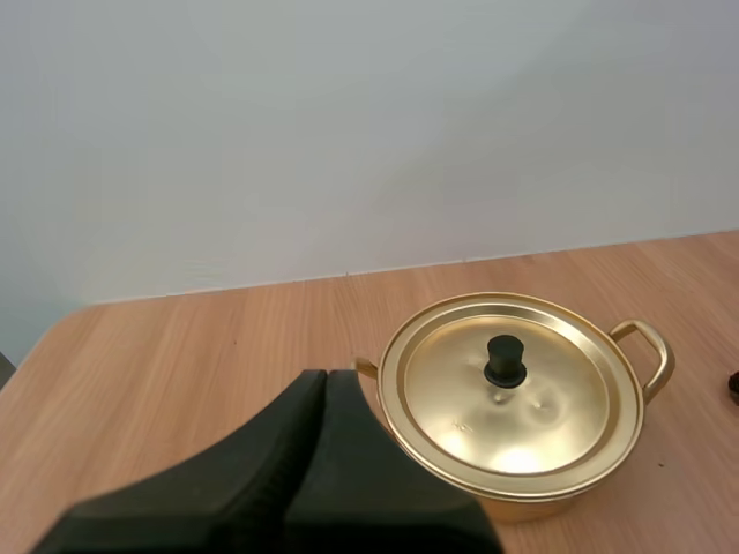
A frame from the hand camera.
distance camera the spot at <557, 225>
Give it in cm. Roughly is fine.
Roughly 51 centimeters from the viewpoint.
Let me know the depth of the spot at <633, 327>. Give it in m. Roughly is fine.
Around 0.31 meters.
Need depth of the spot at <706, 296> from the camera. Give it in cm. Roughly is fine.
Looks like 45 centimeters.
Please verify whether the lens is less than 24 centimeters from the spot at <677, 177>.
nope
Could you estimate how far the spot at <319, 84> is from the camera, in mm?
Its depth is about 395 millimeters.
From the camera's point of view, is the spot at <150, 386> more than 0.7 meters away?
nope
